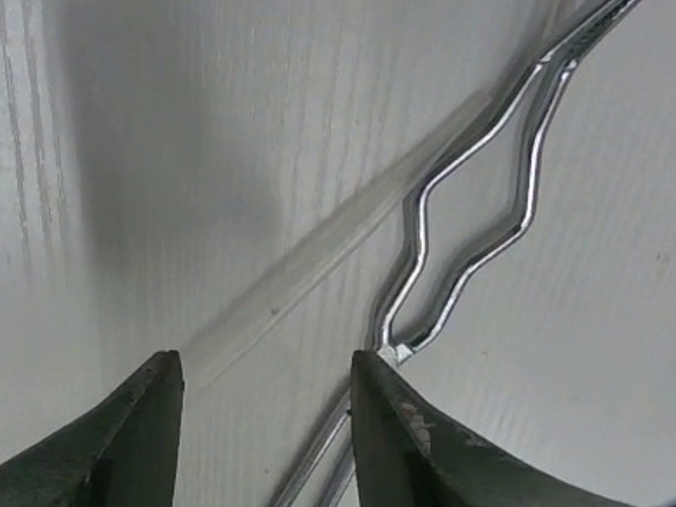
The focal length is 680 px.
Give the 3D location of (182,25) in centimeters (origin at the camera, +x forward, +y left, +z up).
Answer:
(14.5, 3.4, 4.9)

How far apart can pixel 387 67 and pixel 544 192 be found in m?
0.058

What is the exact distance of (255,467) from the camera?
207mm

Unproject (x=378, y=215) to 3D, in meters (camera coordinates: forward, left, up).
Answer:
(0.178, -0.010, 0.010)

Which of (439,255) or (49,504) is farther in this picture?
(439,255)

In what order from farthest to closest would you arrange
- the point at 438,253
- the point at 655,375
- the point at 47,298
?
1. the point at 655,375
2. the point at 438,253
3. the point at 47,298

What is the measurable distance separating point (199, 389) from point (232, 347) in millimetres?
16

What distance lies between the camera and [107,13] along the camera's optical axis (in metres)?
0.140

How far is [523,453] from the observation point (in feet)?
0.772

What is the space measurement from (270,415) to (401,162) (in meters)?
0.083

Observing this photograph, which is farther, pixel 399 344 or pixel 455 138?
pixel 399 344

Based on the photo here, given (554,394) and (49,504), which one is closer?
(49,504)

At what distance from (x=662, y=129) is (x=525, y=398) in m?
0.090

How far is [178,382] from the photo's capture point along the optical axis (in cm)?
13.8

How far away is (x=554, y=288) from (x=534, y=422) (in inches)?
2.04

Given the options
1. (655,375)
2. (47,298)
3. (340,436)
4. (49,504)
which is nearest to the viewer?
(49,504)

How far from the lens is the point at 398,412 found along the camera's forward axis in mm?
105

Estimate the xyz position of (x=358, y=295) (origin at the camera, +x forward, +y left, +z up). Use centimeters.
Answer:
(18.8, -0.5, -1.2)

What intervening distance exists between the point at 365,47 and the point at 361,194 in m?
0.036

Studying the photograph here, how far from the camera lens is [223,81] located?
152 millimetres

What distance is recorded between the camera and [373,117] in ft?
0.545

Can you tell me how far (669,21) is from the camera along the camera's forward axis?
176 millimetres

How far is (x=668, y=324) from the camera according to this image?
0.737 feet
